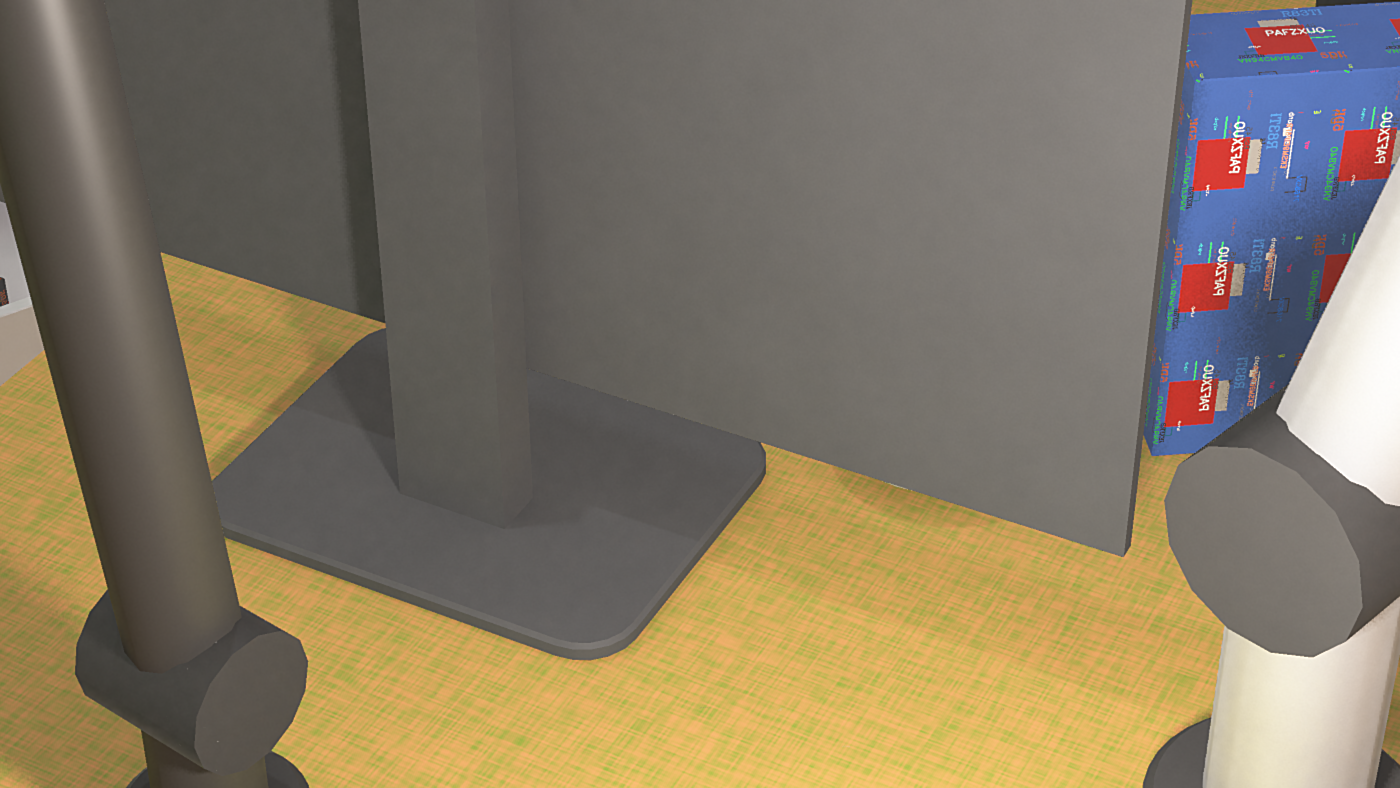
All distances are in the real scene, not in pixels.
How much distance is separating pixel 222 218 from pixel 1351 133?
1.641 feet

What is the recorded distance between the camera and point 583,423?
1.351 meters

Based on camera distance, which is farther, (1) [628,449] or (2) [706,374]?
(1) [628,449]

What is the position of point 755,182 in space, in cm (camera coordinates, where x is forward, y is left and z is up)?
(114.7, -2.2, 8.4)

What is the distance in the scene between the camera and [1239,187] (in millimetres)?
1259

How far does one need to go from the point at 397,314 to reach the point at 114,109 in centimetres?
35.3

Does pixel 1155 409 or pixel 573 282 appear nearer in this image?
pixel 573 282

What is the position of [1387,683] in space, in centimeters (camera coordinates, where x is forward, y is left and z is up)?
(105.7, -25.1, -10.6)

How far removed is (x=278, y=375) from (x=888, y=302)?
0.375 m

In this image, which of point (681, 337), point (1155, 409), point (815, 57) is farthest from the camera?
point (1155, 409)

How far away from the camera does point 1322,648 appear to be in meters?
1.001

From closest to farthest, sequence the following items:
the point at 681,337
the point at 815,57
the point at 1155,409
the point at 815,57 → the point at 681,337 → the point at 1155,409

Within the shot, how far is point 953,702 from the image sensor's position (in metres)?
1.214

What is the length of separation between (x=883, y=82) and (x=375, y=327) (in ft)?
1.372

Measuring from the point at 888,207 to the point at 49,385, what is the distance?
0.476 metres

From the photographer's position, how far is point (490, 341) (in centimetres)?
122.9

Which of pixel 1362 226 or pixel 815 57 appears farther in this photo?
pixel 1362 226

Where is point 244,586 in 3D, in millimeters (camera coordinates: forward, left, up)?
(1275, 200, -85)

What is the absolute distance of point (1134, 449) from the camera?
3.708 feet

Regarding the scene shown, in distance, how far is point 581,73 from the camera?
1158mm

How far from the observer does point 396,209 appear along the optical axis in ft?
3.976

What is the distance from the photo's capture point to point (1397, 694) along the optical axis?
121.7cm

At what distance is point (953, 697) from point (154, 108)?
0.437m
